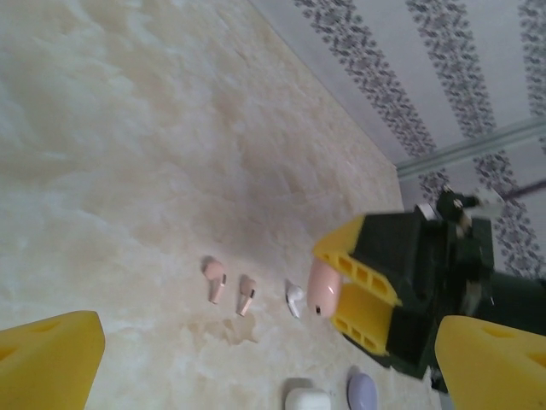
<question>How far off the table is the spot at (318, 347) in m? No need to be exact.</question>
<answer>0.00</answer>
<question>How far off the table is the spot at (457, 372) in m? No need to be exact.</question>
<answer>0.19</answer>
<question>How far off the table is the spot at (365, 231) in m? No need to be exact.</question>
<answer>0.13</answer>
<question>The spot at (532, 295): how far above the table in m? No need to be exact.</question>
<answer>0.20</answer>
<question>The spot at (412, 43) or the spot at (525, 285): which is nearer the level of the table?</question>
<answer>spot at (412, 43)</answer>
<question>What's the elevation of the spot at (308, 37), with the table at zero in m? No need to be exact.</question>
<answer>0.02</answer>
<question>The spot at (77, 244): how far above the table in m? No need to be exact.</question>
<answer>0.00</answer>
